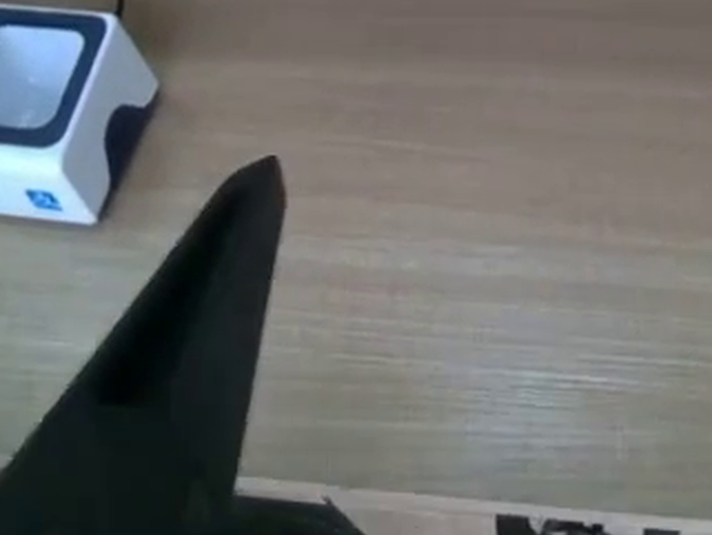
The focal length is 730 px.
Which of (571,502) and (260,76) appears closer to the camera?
(571,502)

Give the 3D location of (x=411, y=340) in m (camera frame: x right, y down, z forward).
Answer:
(0.031, 0.038, 0.389)

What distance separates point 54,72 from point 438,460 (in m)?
0.302

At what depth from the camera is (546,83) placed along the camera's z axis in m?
0.456

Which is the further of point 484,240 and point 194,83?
point 194,83

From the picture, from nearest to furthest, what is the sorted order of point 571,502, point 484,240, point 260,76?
1. point 571,502
2. point 484,240
3. point 260,76

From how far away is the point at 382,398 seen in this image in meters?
0.377

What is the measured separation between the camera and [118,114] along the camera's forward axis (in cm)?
45.2

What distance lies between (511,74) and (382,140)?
0.098m

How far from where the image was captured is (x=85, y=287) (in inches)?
17.03

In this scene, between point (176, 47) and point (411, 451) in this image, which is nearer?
point (411, 451)

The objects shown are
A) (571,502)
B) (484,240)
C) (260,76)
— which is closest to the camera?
(571,502)

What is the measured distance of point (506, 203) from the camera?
419mm

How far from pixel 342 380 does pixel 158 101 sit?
0.771 ft

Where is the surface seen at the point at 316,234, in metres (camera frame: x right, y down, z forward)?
(-0.021, -0.020, 0.428)

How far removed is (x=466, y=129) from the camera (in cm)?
44.8

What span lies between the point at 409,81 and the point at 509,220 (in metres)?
0.125

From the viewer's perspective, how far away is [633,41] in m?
0.463

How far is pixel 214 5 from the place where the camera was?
53.2 cm

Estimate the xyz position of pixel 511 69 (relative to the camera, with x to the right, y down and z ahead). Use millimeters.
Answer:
(104, -131, 465)

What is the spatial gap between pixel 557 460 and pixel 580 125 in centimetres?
20.7

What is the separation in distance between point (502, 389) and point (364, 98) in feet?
0.693

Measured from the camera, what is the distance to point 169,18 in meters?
0.530
